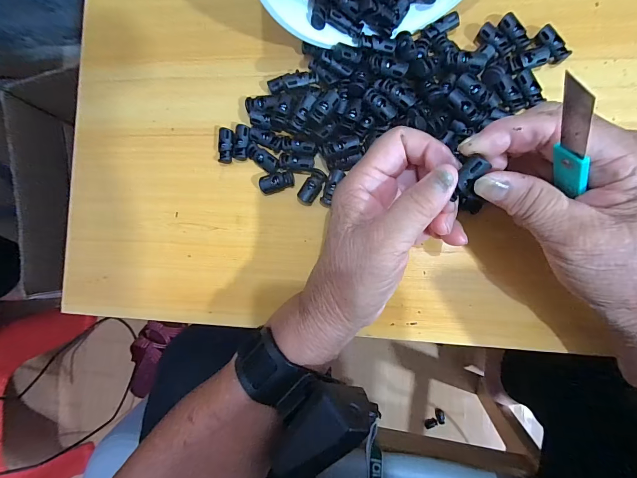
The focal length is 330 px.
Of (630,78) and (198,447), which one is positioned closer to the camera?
(198,447)

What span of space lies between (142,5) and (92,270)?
0.790ft

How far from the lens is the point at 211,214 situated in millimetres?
275

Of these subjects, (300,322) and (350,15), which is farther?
(350,15)

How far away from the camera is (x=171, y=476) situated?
0.694ft

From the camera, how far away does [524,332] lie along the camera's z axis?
236mm

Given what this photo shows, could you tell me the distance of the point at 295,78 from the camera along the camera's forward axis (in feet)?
0.817

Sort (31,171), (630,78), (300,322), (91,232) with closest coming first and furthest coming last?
(300,322) < (630,78) < (91,232) < (31,171)

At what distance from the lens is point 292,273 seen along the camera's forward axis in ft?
0.851

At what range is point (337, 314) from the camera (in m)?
0.191

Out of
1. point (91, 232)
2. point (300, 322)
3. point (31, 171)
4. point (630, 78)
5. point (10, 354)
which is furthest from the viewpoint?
point (10, 354)

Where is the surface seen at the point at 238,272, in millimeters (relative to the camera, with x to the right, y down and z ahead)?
(-65, 27, 267)

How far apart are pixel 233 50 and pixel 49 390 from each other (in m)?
0.980

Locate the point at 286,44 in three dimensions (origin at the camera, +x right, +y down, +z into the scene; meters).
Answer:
(-0.026, -0.160, 0.272)

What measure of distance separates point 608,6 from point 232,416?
0.388m

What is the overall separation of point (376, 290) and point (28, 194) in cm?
65.6

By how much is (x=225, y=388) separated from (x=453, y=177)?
190 mm

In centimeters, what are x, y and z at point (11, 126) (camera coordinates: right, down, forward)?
(-52.3, -19.2, 56.1)

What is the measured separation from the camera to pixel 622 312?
0.567 feet

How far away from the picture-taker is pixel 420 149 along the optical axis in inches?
7.61

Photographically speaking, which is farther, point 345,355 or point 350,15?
point 345,355

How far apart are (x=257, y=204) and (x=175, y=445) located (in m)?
0.177

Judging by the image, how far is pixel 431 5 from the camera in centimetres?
24.4
